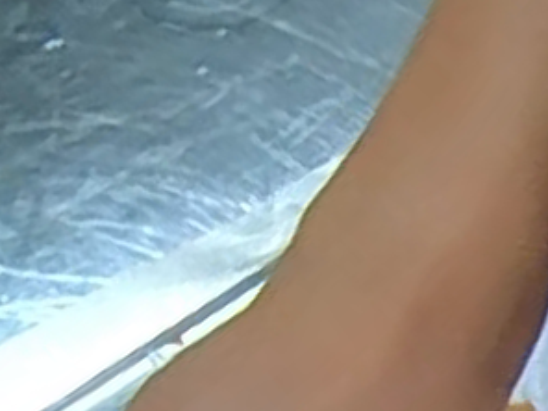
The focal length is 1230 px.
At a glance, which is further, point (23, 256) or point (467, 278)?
point (23, 256)

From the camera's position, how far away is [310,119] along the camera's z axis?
1.729 feet

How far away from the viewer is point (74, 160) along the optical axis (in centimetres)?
51.4

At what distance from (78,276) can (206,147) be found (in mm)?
80

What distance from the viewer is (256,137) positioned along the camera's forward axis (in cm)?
52.0

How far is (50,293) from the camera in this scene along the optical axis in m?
0.477

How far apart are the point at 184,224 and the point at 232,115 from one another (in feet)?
0.200

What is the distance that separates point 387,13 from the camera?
558mm

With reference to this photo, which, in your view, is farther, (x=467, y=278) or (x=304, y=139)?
(x=304, y=139)

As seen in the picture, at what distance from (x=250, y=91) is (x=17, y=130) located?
103mm

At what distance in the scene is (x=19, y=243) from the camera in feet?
1.597

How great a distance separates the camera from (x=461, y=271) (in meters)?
0.263

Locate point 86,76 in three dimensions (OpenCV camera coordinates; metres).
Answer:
(-0.084, -0.057, 0.544)

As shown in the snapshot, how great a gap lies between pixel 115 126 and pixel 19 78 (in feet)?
0.189

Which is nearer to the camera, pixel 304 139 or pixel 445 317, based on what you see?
pixel 445 317

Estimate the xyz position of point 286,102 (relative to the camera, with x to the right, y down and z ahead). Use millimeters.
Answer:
(5, -44, 533)

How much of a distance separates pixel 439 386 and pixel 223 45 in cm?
32.2

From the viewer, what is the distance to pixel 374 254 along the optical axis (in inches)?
10.73

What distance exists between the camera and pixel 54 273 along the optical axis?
482 mm

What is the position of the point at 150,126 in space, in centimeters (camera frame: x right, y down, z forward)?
(-5.2, -3.4, 52.2)

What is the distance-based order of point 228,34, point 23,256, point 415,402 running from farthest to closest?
point 228,34, point 23,256, point 415,402

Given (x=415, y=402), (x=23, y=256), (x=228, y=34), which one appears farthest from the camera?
(x=228, y=34)

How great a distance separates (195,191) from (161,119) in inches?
1.66
